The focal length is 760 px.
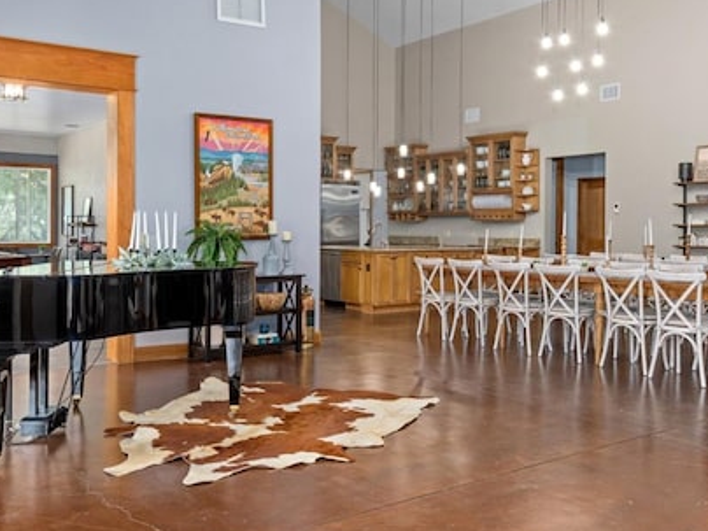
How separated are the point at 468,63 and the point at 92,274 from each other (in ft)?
34.0

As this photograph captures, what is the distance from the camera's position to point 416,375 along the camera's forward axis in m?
6.28

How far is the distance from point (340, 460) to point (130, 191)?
147 inches

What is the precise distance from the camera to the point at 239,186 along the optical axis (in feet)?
24.1

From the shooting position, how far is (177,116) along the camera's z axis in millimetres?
6994

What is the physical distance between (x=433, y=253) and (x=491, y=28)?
4455 mm

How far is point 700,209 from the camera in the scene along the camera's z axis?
1012 centimetres

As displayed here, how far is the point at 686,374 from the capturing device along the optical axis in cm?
633

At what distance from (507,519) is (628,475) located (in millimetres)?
891

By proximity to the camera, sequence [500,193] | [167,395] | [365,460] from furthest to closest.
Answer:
[500,193] > [167,395] > [365,460]

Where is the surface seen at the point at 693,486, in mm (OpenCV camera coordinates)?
(1595, 1036, 3592)

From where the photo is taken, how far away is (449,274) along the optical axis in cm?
927

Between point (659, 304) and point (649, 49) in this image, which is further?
point (649, 49)

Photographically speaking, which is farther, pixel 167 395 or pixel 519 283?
pixel 519 283

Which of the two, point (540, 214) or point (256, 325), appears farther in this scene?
point (540, 214)

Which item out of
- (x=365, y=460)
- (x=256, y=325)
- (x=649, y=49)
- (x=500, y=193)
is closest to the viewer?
(x=365, y=460)

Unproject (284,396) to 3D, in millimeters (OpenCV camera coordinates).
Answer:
(-490, 929, 5449)

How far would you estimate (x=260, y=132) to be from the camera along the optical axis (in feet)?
24.5

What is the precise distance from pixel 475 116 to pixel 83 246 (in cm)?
690

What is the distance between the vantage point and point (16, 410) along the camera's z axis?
511 cm

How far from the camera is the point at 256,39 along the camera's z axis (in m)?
7.41

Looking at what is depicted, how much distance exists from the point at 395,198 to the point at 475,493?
11.2 m

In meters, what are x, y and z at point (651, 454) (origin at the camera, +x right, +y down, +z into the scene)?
(1.59, 1.01, 4.08)
